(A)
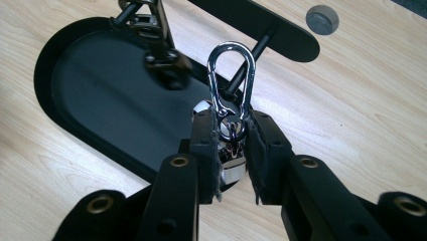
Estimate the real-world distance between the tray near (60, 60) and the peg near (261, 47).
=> around 30.7 cm
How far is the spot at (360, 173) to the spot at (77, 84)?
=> around 39.8 cm
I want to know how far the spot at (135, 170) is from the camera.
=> around 27.3 cm
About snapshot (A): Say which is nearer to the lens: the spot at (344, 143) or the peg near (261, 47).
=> the peg near (261, 47)
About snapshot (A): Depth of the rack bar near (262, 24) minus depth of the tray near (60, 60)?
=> around -19.2 cm
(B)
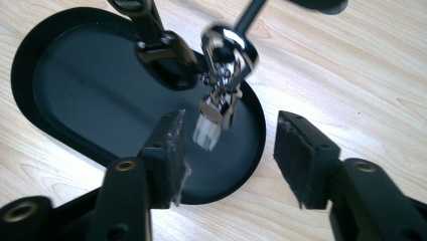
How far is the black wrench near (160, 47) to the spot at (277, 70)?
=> around 16.5 cm
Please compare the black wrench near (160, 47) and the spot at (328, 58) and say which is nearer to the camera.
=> the black wrench near (160, 47)
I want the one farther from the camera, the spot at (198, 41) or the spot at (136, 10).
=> the spot at (198, 41)
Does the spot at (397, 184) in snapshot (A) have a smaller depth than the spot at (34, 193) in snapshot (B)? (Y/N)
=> N
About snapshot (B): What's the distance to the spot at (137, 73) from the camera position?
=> around 26.9 cm
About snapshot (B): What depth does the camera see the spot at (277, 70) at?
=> around 27.2 cm
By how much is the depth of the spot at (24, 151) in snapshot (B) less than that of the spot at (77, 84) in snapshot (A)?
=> 4.0 cm
